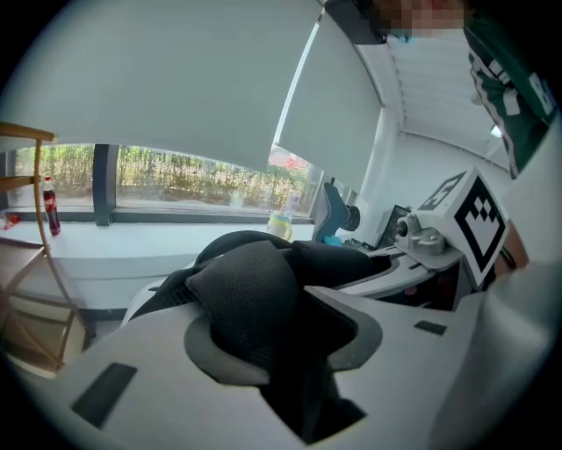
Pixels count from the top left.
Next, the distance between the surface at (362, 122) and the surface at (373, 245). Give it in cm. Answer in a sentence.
As the crow flies, the surface at (362, 122) to the surface at (373, 245) is 272.8 cm.
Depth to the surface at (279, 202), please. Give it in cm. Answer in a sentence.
The z-distance from the camera to the surface at (279, 202) is 129.6 cm.
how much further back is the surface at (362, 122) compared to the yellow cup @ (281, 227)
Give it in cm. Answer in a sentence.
The difference in camera distance, the surface at (362, 122) minus the yellow cup @ (281, 227), is 59.6 cm.
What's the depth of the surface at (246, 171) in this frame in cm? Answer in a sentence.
The surface at (246, 171) sits 96.3 cm from the camera.
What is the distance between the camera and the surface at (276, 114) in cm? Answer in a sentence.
The estimated depth of the surface at (276, 114) from the camera is 69.9 cm.
